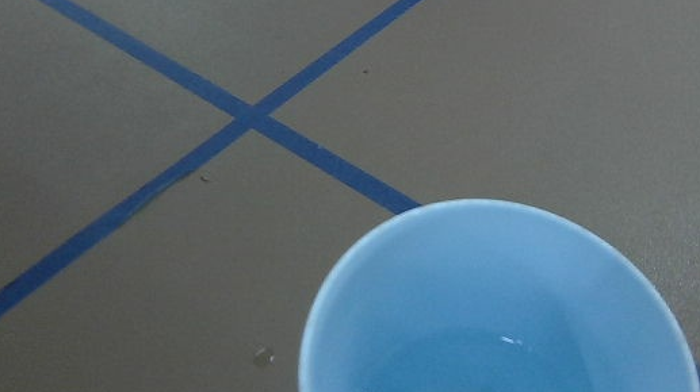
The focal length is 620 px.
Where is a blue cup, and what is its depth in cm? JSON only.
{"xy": [481, 330], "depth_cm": 17.6}
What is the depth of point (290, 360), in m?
0.204
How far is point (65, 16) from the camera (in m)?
0.337
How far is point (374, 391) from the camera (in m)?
0.178
